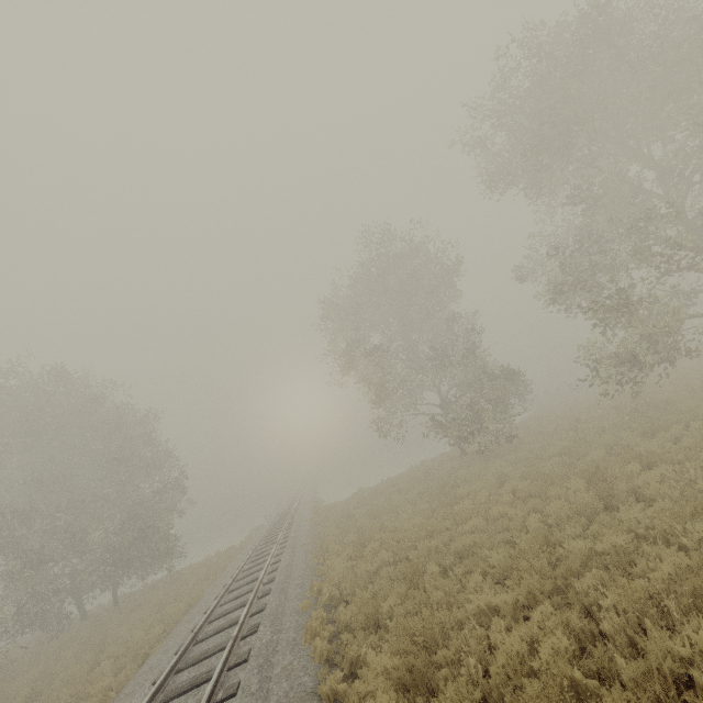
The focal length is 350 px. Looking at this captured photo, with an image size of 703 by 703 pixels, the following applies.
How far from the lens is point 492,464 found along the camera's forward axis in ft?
61.9

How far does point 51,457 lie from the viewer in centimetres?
2175

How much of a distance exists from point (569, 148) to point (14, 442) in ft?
112

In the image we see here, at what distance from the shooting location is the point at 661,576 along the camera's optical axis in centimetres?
524

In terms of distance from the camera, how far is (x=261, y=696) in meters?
6.15

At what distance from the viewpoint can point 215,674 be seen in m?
6.89

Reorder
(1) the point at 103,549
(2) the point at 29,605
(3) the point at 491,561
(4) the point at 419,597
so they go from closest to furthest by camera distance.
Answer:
(4) the point at 419,597 < (3) the point at 491,561 < (2) the point at 29,605 < (1) the point at 103,549

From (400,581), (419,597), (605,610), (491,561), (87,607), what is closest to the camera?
(605,610)

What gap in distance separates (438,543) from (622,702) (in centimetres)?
674

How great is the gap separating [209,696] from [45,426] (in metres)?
22.6

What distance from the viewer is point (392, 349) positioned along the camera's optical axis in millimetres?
20969

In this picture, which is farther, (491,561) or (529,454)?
(529,454)

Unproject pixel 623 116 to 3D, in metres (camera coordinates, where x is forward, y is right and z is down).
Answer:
(16.52, 12.77, -11.02)

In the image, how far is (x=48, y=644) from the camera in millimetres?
19203

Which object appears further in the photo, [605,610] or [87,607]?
[87,607]

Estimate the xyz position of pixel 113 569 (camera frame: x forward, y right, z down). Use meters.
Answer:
(23.12, -15.65, 14.34)

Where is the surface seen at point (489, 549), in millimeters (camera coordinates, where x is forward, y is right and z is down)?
(8969, 3517, 5059)

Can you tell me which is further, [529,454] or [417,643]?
[529,454]

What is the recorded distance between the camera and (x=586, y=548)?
7184 mm

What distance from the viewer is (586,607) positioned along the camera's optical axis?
232 inches

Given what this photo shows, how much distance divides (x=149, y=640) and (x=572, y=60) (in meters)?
27.9
